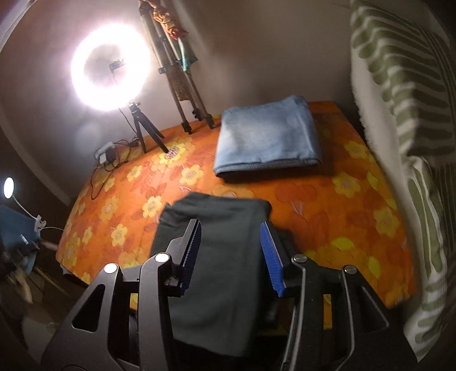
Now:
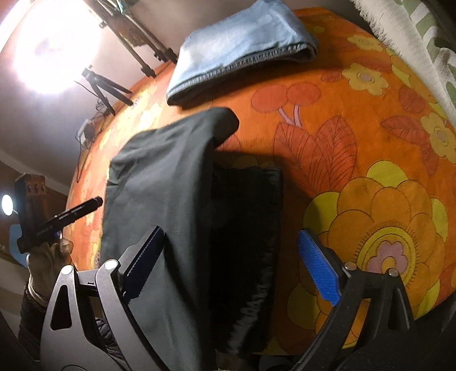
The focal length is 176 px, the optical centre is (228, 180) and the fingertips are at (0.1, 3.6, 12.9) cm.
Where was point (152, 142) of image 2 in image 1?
[209, 205]
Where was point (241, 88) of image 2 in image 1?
[269, 179]
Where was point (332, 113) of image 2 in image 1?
[320, 209]
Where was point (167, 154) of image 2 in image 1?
[228, 221]
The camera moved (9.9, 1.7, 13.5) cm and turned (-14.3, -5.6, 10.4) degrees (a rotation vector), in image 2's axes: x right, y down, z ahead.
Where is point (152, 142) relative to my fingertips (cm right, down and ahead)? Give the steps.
In image 1: (209, 205)
Lens distortion: too large to triangulate
Depth by eye: about 20.2 cm
Right of the camera: about -9.6 cm
Down from the camera: about -4.7 cm
From the fingertips = (right, down, depth) - fingertips = (-9.6, -4.7, 20.2) - (0.1, 3.6, 12.9) = (-9.7, -8.3, 7.3) cm
Would the fingertips close on that exact spot? no
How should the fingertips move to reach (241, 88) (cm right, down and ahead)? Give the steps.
In image 1: (269, 179)
Lens distortion: large, but it mostly cancels out here
Without the rotation = (269, 179) rotated by (14.3, 5.6, -10.4) degrees = (285, 124)
Shift in x = 285 - 241 = 44 px
Pixels from centre = 285 - 228 = 57 px
Depth = (focal length * move right - pixels from centre * move ahead) / shift = (176 * 9.9 - 57 * 13.5) / 44 = (1742.4 - 769.5) / 44 = 972.9 / 44 = 22.1 cm
Right of the camera: about 1.8 cm
Down from the camera: about -12.8 cm
From the fingertips = (right, down, depth) - fingertips = (1.8, -12.8, 22.1) - (0.1, 3.6, 12.9) = (1.7, -16.4, 9.2) cm
Would the fingertips close on that exact spot? no
